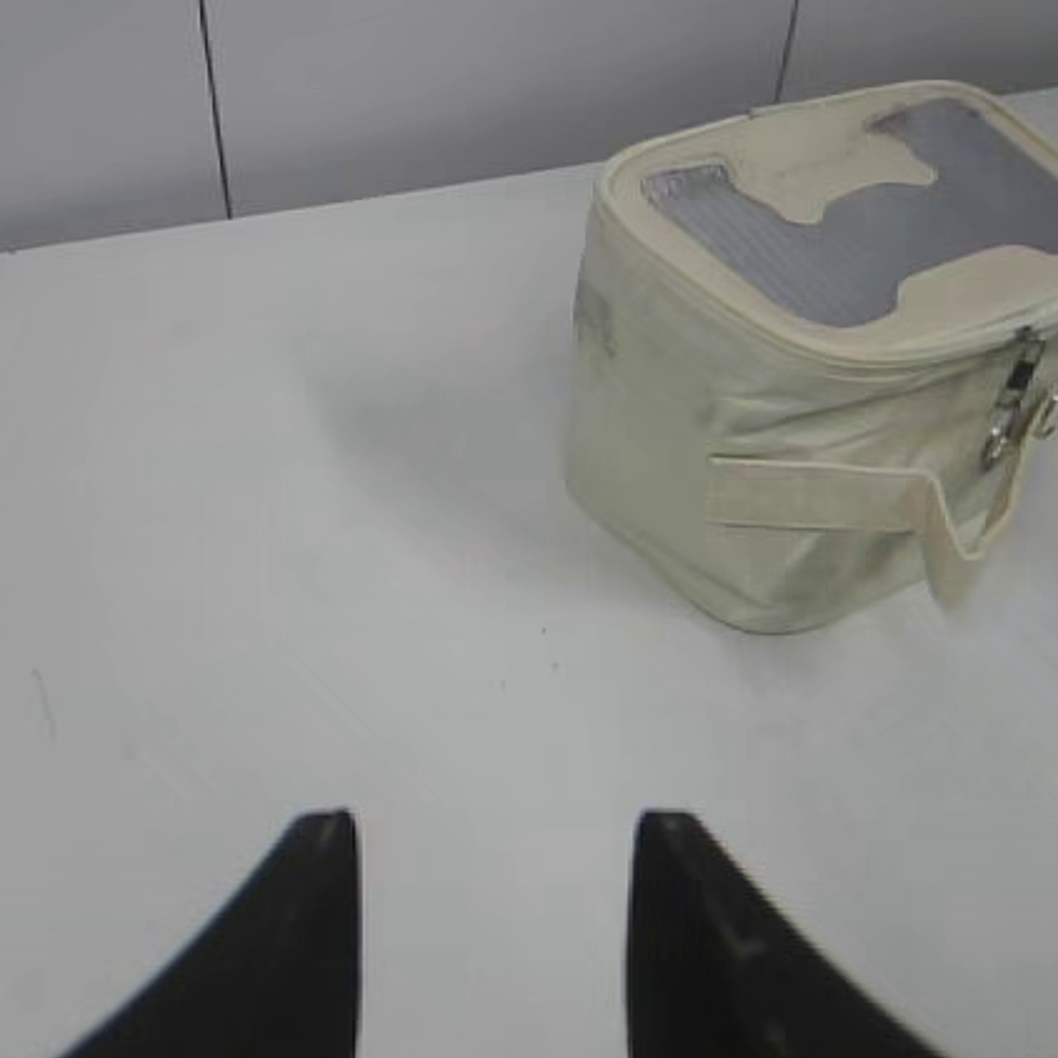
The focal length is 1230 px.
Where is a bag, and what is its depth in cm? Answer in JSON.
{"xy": [841, 376], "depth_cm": 38.1}
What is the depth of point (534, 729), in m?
0.440
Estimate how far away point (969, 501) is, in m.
0.449
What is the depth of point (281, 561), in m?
0.496
